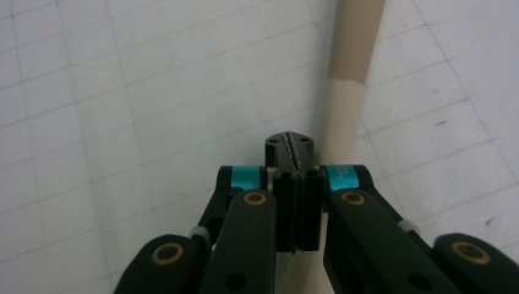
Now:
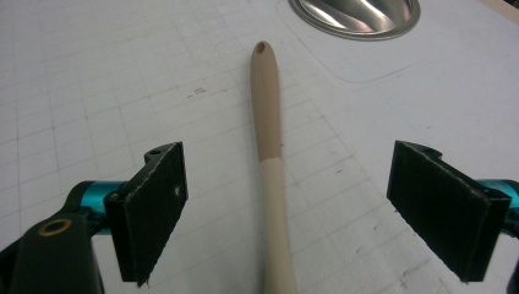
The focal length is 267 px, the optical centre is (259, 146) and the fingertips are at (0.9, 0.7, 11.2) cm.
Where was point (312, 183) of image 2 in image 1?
[392, 136]
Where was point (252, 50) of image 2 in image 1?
out of view
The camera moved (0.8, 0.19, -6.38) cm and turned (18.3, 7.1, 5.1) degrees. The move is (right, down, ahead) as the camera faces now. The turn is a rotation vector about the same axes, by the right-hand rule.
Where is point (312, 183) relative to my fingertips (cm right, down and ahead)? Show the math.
In image 1: (392, 136)
Lens distortion: small
With the camera's turn undone = (392, 136) rotated by (-18.3, -7.1, -5.1) degrees = (359, 211)
Parallax in x = 359 - 312 = 47 px
Pixels from centre = 359 - 259 = 100 px
Depth = (focal length * move right - pixels from centre * move ahead) / parallax = (267 * 0.8 - 100 * (-6.38)) / 47 = (213.6 - (-638)) / 47 = 851.6 / 47 = 18.1 cm
Right of the camera = (x - centre x) * depth / focal length = (312 - 259) * 18.1 / 267 = 3.6 cm
Down from the camera = (y - centre y) * depth / focal length = (183 - 146) * 18.1 / 267 = 2.5 cm
From the fingertips = (right, down, depth) - fingertips = (3.6, 2.5, 18.1) - (0.9, 0.7, 11.2) = (2.7, 1.8, 6.9) cm
If I closed now, would that point be between the fingertips? no
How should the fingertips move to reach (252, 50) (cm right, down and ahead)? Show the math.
In image 1: out of view, so can't triangulate
Depth: about 24.9 cm
Right of the camera = (x - centre x) * depth / focal length = (252 - 259) * 24.9 / 267 = -0.7 cm
Down from the camera = (y - centre y) * depth / focal length = (50 - 146) * 24.9 / 267 = -9.0 cm
From the fingertips = (right, down, depth) - fingertips = (-0.7, -9.0, 24.9) - (0.9, 0.7, 11.2) = (-1.6, -9.7, 13.7) cm
If I closed now, would that point be between the fingertips? no
